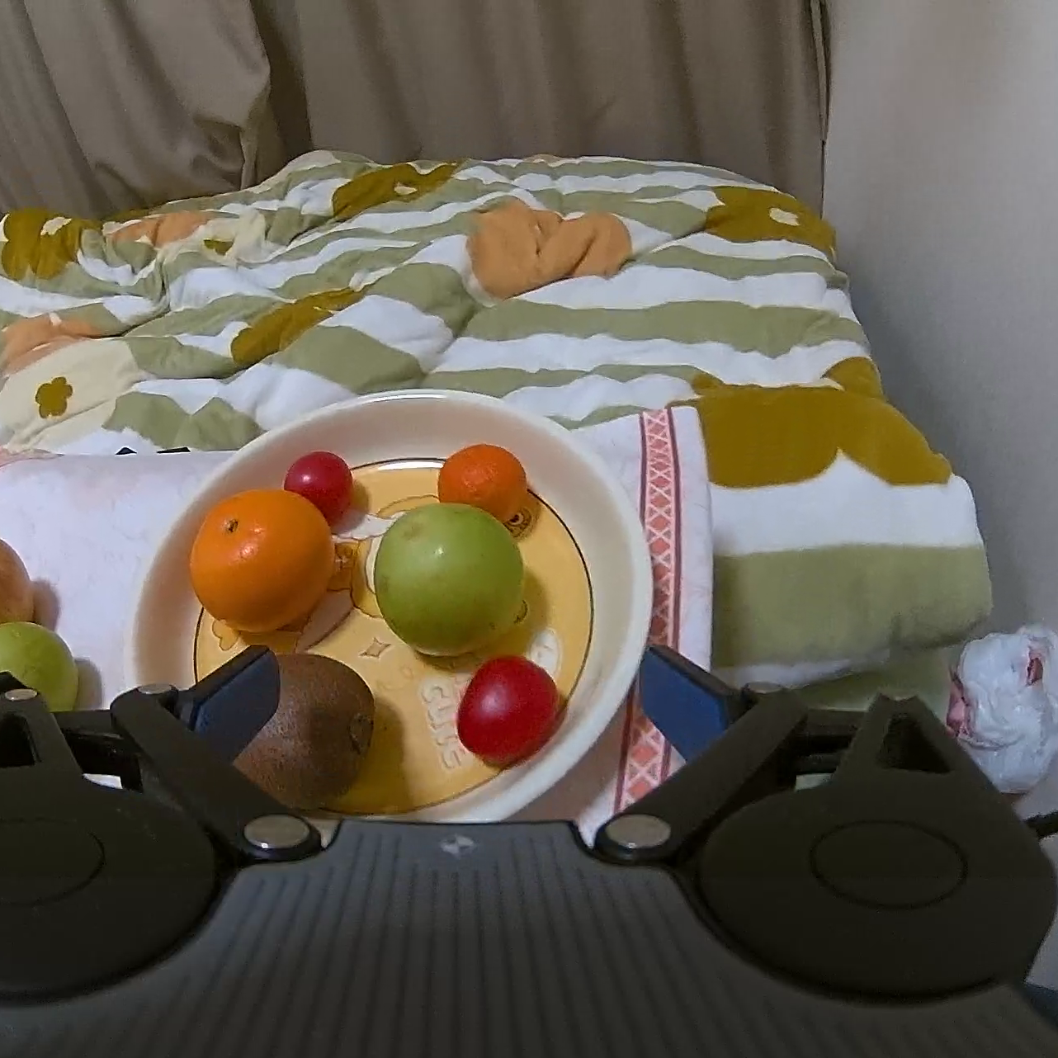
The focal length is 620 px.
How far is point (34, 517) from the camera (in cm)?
32.7
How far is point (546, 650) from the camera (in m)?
0.216
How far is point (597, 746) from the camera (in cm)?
19.1
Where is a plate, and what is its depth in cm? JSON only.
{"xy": [581, 624], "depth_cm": 21.9}
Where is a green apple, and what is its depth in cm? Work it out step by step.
Pixel: (448, 571)
Opposite edges: (448, 503), (448, 656)
Span in pixels = 656 - 503 = 153 px
True span: about 5.2 cm
Distance from the camera = focal length * true span / span in pixels = 620 * 5.2 / 153 = 21.1 cm
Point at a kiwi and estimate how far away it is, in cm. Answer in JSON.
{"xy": [306, 758], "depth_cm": 16.8}
